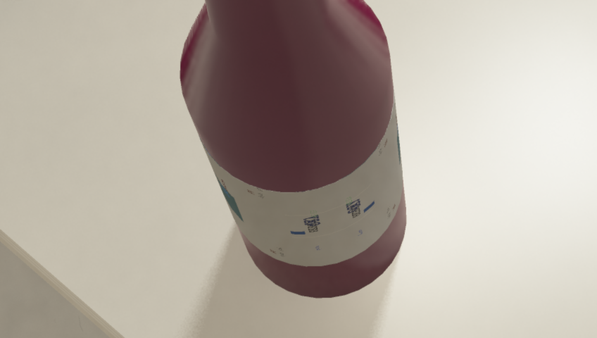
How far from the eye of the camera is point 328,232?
1.673 feet

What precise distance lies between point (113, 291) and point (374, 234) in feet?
0.355

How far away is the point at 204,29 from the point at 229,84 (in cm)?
1.6

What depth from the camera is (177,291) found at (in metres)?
0.586

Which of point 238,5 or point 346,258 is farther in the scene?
point 346,258

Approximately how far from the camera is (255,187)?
0.474 m

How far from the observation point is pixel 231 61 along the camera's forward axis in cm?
42.4

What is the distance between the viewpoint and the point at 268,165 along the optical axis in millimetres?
452

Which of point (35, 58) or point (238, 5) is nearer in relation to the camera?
point (238, 5)

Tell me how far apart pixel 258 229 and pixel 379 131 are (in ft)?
0.230

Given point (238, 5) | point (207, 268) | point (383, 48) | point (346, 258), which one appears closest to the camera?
point (238, 5)

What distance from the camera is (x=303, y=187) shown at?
46.9 centimetres

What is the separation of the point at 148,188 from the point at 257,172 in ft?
0.484

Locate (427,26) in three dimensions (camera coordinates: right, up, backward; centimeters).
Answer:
(4.9, 5.4, -61.2)

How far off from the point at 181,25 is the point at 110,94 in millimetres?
38

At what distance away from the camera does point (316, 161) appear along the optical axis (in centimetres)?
45.2

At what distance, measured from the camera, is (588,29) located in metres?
0.605

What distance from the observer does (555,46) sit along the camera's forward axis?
604 millimetres

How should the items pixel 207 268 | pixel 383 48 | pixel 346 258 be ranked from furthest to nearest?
pixel 207 268 → pixel 346 258 → pixel 383 48

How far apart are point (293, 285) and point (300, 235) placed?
0.207ft

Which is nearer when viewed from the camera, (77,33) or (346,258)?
(346,258)

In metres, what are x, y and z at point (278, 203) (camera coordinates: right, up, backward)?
(-0.006, -0.010, -0.483)

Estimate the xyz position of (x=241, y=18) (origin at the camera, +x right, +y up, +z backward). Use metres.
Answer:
(-0.014, 0.037, -0.398)
